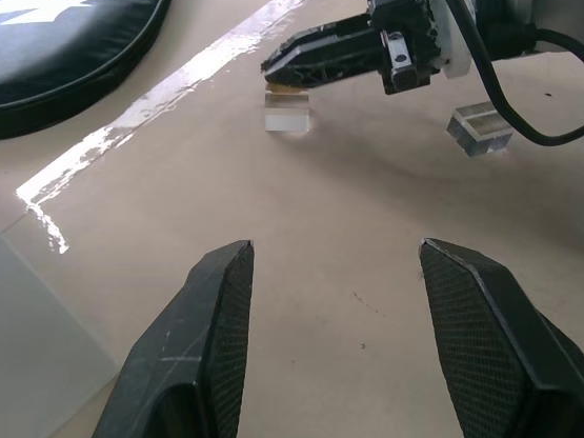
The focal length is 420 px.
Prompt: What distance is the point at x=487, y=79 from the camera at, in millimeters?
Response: 195 mm

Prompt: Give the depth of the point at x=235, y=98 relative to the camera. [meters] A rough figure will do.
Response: 0.28 m

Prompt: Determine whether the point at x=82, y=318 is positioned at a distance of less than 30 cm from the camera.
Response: yes

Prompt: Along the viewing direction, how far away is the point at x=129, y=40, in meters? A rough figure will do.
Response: 0.30 m

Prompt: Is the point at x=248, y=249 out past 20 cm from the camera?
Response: no

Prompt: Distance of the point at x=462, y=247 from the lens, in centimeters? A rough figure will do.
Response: 9 cm

